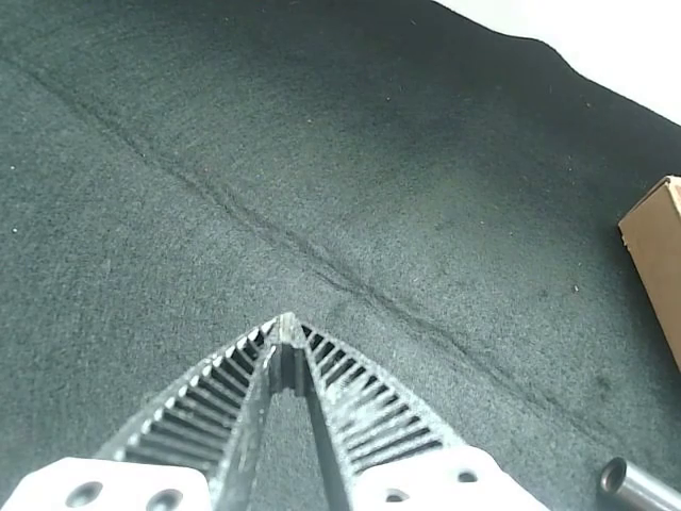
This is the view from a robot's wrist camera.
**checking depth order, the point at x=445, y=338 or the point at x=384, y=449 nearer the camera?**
point at x=384, y=449

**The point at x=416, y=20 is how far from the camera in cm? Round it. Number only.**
37

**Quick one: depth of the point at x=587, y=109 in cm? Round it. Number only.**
36

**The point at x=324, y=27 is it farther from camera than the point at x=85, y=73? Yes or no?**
Yes.

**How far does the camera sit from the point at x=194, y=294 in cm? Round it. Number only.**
20

